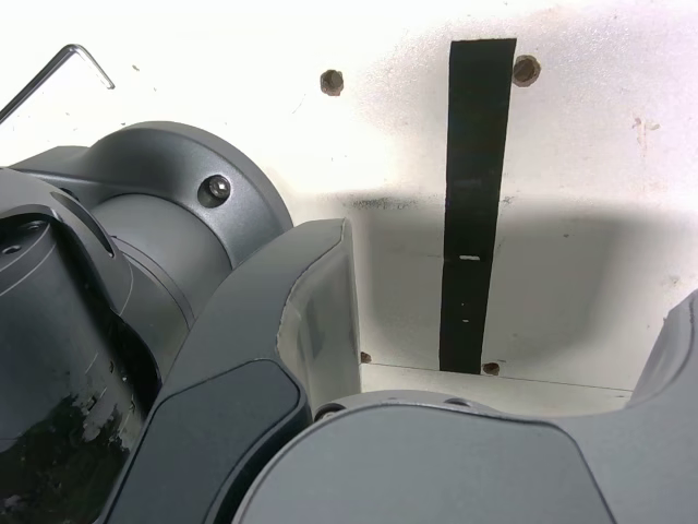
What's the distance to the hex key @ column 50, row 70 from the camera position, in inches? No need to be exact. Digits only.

7

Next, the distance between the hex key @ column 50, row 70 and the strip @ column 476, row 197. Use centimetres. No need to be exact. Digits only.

18

